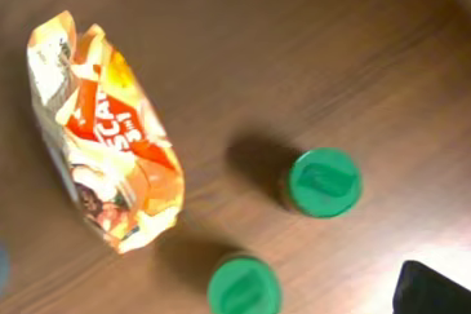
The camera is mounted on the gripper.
1. Which direction, left or right, do you sweep the green-lidded jar at (244, 286) to get it farther from the gripper, as the camera sees it?
right
2. If you covered the half of the photo that does show the orange snack bag at (92, 82), which half would stay visible, right or left?
right
3. Were the orange snack bag at (92, 82) exchanged with an item placed at the very middle of the picture, in which direction, right or left, would the item be carried?
left
4. If the gripper moved a little to the left in this view, would it get closer to the green-lidded jar at (244, 286)?
no
